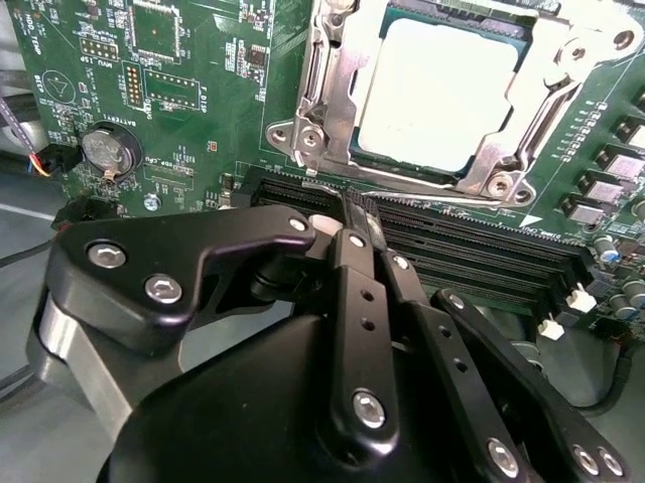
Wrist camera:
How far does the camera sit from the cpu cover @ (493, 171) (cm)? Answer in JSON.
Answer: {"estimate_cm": 14.0}
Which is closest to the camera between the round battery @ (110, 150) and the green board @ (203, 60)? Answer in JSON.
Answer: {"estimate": "green board"}
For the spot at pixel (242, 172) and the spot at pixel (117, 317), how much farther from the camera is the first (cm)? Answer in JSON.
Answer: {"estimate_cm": 9.3}
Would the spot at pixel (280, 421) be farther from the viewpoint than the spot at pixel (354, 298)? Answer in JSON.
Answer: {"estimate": false}
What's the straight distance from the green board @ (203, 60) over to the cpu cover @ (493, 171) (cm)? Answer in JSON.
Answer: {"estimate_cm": 10.7}
